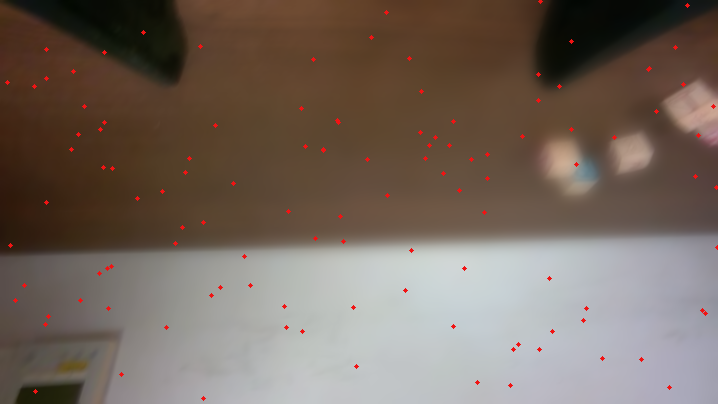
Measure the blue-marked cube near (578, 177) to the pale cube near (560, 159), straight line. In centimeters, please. 5.5
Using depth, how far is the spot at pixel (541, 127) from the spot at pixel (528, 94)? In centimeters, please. 5.9
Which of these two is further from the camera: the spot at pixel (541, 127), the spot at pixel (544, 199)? spot at pixel (544, 199)
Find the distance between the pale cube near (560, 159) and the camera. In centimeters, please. 39.6
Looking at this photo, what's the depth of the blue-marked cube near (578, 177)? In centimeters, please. 43.0
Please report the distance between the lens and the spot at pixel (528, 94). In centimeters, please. 34.6
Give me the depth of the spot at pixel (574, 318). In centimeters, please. 60.0
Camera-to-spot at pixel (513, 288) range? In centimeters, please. 61.9
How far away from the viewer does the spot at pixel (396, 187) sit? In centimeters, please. 48.4
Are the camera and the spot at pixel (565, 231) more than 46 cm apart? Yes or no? Yes.
